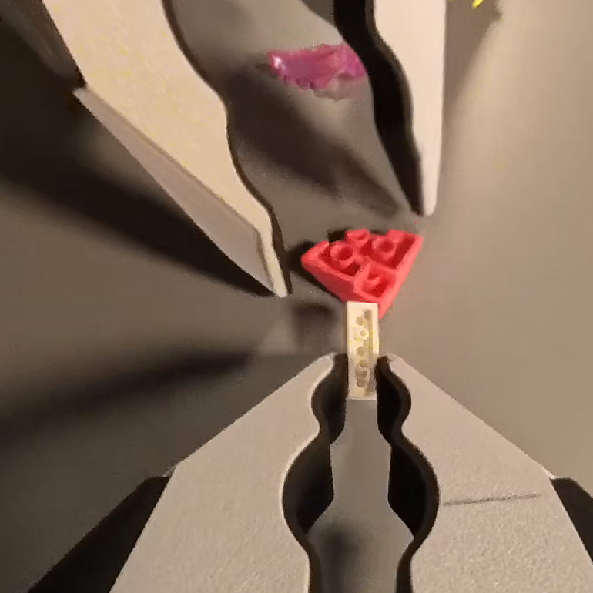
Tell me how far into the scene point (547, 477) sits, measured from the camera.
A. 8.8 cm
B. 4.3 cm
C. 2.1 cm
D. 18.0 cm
A
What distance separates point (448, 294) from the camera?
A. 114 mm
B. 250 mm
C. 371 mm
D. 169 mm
D
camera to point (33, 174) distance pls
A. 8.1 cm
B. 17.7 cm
B
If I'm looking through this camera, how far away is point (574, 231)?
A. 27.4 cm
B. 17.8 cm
B
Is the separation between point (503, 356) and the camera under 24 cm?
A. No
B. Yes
B
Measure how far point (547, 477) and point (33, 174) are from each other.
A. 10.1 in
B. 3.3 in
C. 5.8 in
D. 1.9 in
C
